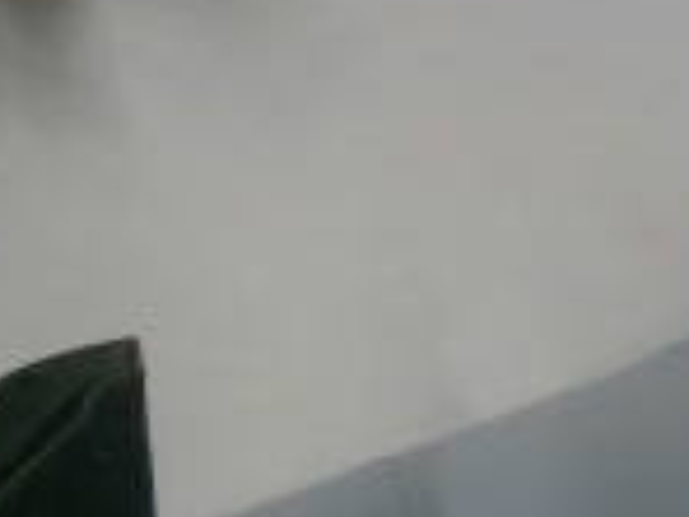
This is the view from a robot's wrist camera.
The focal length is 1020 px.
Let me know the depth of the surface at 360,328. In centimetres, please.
22.3 centimetres.
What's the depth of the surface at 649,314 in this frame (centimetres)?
20.8 centimetres.
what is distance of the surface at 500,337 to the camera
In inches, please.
8.4 inches.
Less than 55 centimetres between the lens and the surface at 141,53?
Yep.
